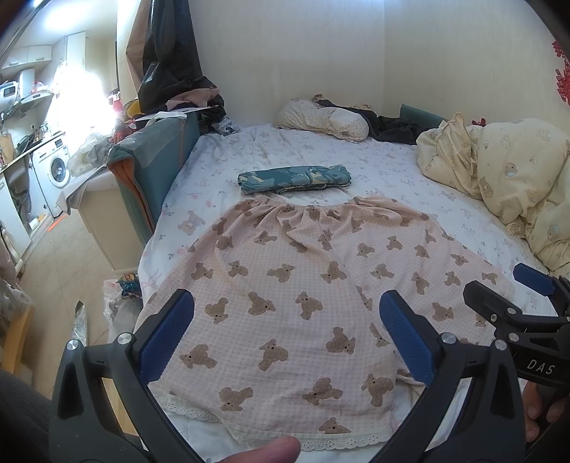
Q1. Let me check the distance from the spot at (437, 284) to the spot at (370, 105). Answer in cm. A rough figure will do. Just the number.
A1. 170

Q2. How far off is the spot at (447, 316) from whoever took this picture, in cm? A rough figure will do. Just the number.
A2. 28

Q3. Kindly provide the distance between the folded teal patterned garment at (293, 177) and the teal padded board at (156, 164). Answer in cm. A rough figure will do. Just the number.
A3. 35

Q4. Which is farther from the spot the photo was taken from, the spot at (274, 55) or the teal padded board at (156, 164)?
A4. spot at (274, 55)

Q5. How far is it from the spot at (230, 217) over to the spot at (306, 47), in cm? A rough figure will do. Just the number.
A5. 148

Q6. Compare the depth of the spot at (437, 284) and the folded teal patterned garment at (293, 177); which is closer to the camera?
A6. spot at (437, 284)

Q7. How much distance separates the camera from the spot at (230, 217), in cm? A rough figure will do. Just the number.
A7. 45

Q8. Say the depth of the spot at (306, 47). Answer in cm. A rough figure will do. Just the number.
A8. 117

